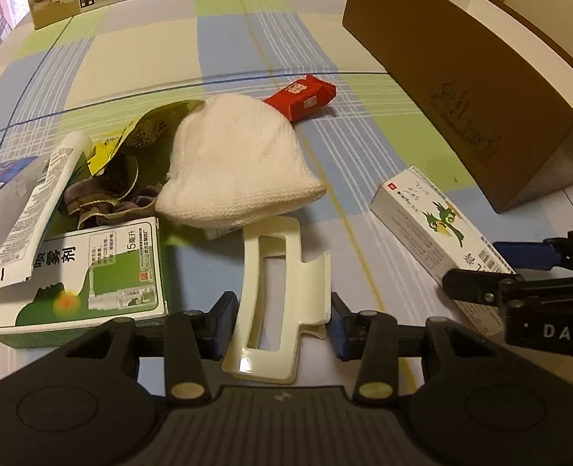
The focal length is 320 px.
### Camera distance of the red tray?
I can't find the red tray in this picture.

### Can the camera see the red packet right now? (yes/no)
yes

